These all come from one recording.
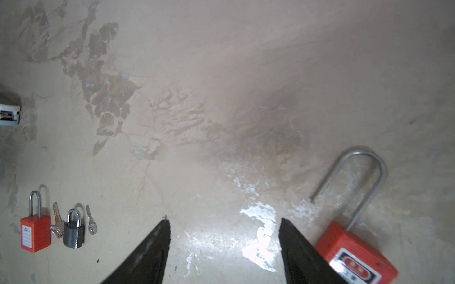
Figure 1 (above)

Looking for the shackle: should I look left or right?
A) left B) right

B

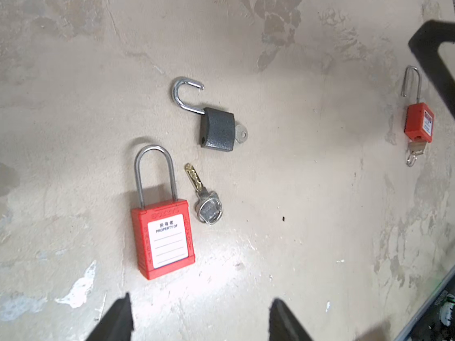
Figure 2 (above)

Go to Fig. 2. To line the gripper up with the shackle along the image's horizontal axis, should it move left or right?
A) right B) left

B

